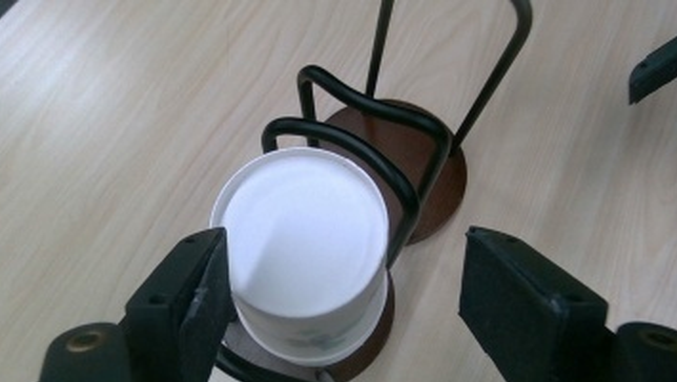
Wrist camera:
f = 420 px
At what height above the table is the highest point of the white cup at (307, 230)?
14.2 cm

